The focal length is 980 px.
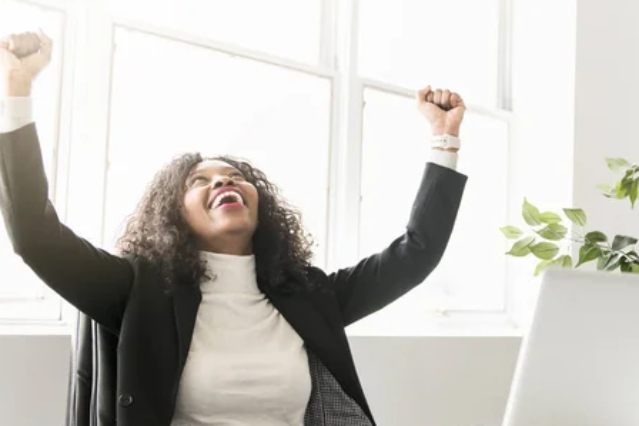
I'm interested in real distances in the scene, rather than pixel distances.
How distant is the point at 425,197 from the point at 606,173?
1693 mm

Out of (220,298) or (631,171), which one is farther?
(631,171)

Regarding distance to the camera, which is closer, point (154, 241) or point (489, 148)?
point (154, 241)

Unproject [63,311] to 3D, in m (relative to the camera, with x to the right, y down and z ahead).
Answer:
(-0.66, 0.25, 2.56)

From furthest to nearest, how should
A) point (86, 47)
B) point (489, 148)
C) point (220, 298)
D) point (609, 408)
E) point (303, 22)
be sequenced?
1. point (489, 148)
2. point (303, 22)
3. point (86, 47)
4. point (220, 298)
5. point (609, 408)

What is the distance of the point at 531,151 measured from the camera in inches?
159

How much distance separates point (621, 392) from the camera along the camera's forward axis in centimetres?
123

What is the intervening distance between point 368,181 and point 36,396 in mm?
1606

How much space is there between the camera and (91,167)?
2.61 m

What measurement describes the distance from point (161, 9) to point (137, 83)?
10.2 inches

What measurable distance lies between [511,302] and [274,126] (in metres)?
1.38

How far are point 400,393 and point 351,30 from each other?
125 centimetres

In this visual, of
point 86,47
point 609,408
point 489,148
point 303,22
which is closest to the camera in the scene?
point 609,408

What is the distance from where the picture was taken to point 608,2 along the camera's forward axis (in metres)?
4.10

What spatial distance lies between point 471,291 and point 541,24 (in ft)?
3.77

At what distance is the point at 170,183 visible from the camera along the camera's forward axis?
2421mm

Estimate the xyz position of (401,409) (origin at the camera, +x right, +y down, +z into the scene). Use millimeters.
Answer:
(266, 638, 3182)

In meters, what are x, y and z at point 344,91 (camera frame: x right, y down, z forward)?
(0.09, -0.42, 3.40)

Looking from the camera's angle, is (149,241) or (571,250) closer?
(149,241)

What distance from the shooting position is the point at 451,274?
381 centimetres

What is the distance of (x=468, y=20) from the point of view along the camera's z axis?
4.04m

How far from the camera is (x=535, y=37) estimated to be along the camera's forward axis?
4.06 m

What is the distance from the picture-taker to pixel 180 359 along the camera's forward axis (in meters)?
2.06
